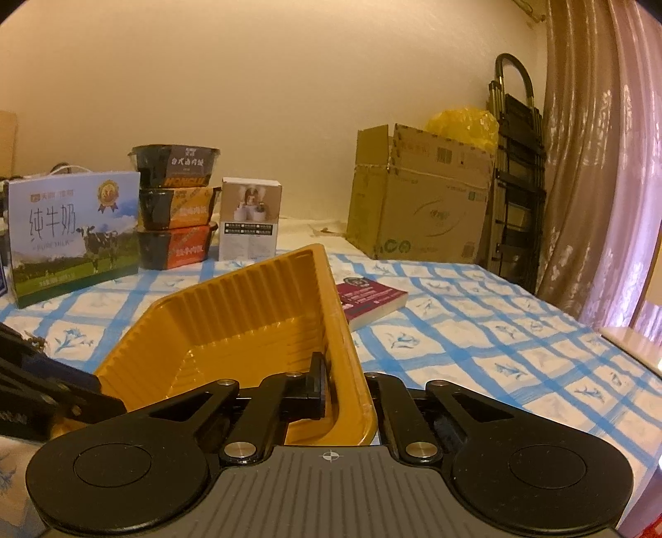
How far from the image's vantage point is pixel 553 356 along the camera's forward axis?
0.42m

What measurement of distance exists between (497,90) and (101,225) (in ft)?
5.82

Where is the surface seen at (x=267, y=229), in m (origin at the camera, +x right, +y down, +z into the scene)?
(-0.140, -0.127, 0.671)

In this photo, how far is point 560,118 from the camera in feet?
4.08

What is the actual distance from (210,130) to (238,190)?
0.65m

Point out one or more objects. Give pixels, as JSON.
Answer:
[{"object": "curtain", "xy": [599, 165]}]

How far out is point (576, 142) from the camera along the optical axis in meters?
1.15

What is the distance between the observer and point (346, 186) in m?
1.28

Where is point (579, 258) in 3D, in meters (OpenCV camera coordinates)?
(1.318, -0.147, 1.241)

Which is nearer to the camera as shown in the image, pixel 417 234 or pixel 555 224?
pixel 417 234

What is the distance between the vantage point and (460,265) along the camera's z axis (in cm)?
92.7

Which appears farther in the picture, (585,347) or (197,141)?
(197,141)

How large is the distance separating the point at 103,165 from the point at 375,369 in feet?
4.18

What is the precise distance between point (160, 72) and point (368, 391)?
4.554 ft

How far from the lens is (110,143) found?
91.2cm

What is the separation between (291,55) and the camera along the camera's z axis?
1014 mm

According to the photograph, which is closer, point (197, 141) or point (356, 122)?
point (197, 141)

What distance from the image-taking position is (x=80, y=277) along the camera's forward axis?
40.8 centimetres
